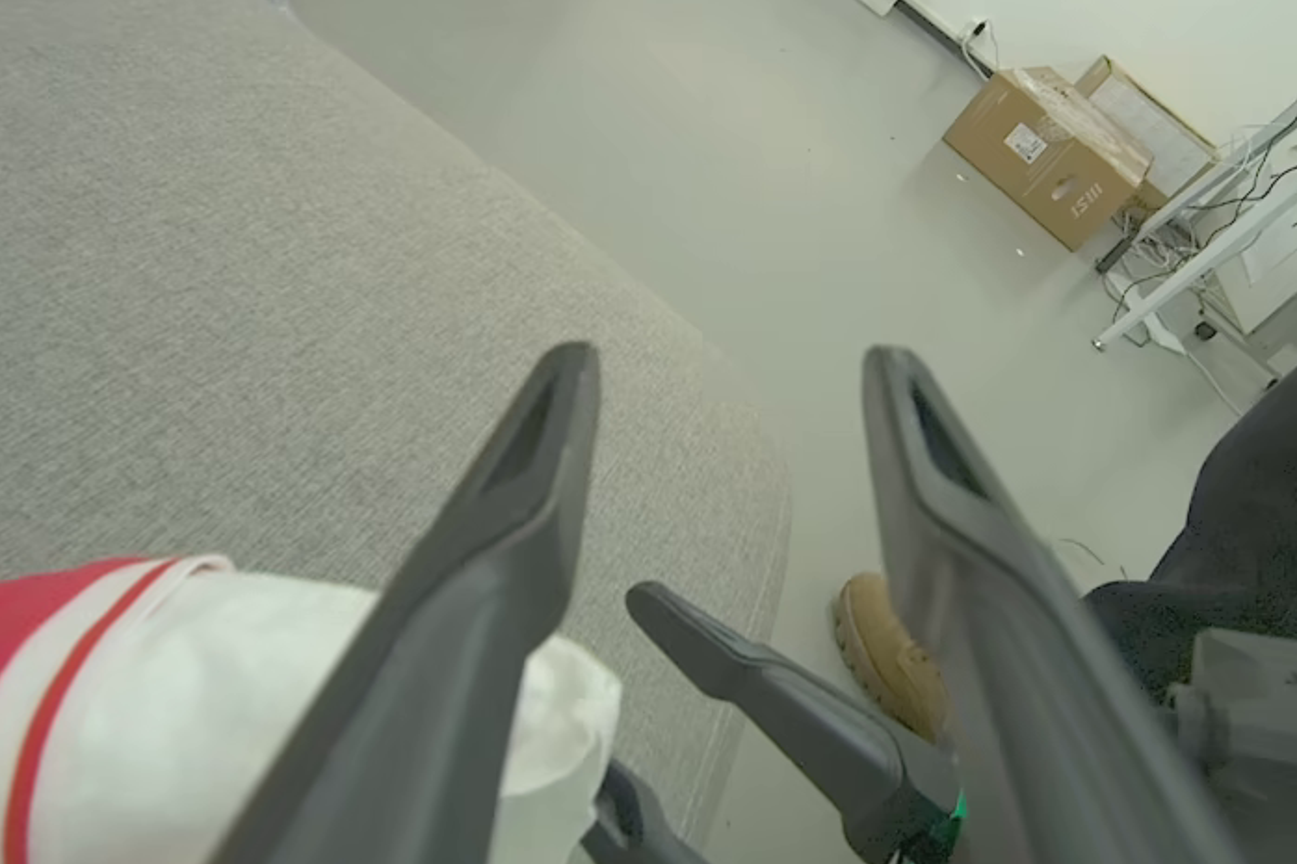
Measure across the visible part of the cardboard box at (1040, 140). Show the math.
Actual size ~ 51.9 cm
Edge pixels: (982, 91), (1119, 208)
Size in the image = sqrt((1119 - 982)**2 + (208 - 91)**2) = 180 px
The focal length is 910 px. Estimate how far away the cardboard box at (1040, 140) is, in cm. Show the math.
Depth = focal length * actual size / size in the image = 910 * 51.9 / 180 = 262.4 cm
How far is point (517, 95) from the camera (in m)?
1.53
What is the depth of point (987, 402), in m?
1.68
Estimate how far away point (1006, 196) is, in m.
2.69
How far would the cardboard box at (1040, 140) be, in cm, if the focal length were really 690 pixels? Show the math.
Depth = focal length * actual size / size in the image = 690 * 51.9 / 180 = 198.9 cm
